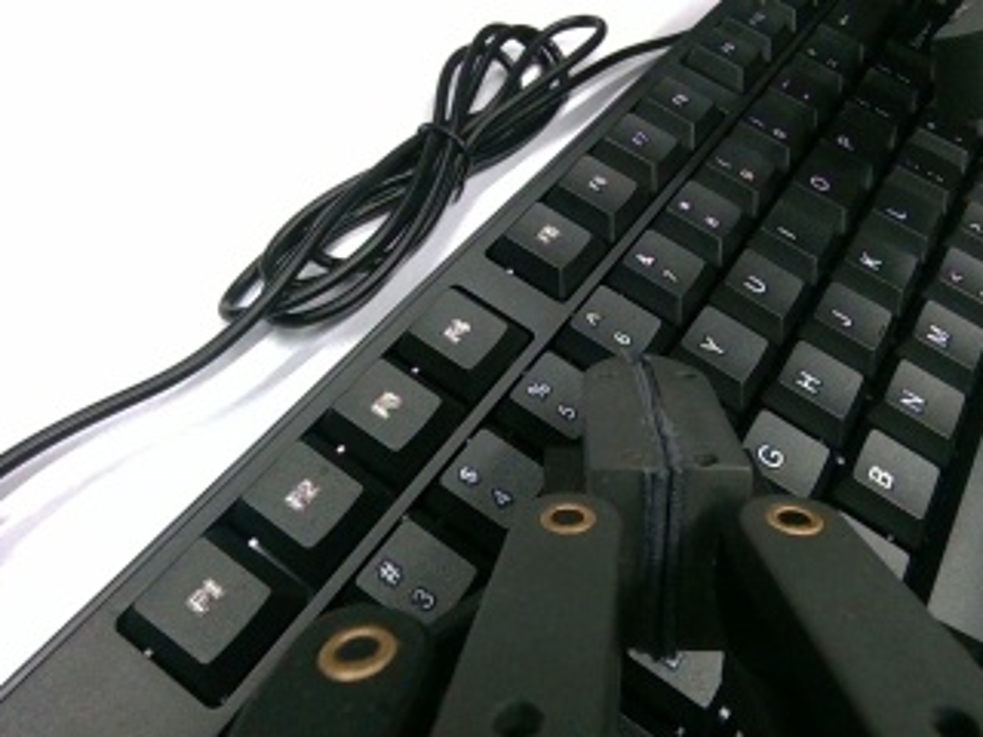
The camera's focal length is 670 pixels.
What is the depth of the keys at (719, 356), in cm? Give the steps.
Physical size ~ 1.6 cm
Edges: (688, 335), (757, 381)
Apparent size = sqrt((757 - 688)**2 + (381 - 335)**2) = 83 px
Depth = focal length * physical size / apparent size = 670 * 1.6 / 83 = 12.9 cm
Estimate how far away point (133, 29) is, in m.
0.186
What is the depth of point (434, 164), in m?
0.158
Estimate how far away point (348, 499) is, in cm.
10.3
